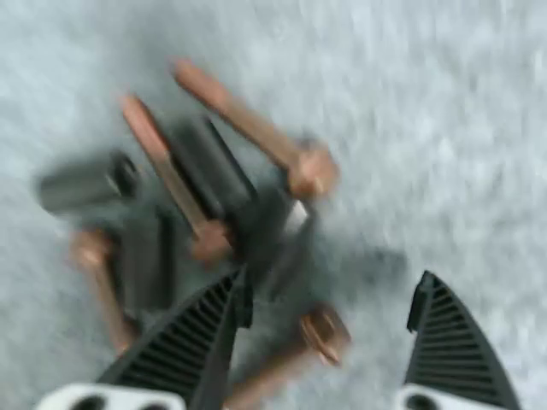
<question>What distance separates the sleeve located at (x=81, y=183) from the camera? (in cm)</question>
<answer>Close to 14.1 cm.</answer>
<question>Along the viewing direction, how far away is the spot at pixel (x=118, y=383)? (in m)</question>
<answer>The depth is 0.076 m.</answer>
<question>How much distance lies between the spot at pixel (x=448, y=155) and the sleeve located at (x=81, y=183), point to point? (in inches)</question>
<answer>About 5.1 in.</answer>
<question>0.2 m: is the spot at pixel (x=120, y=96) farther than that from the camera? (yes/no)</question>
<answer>no</answer>
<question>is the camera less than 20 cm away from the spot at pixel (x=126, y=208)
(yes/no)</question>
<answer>yes</answer>
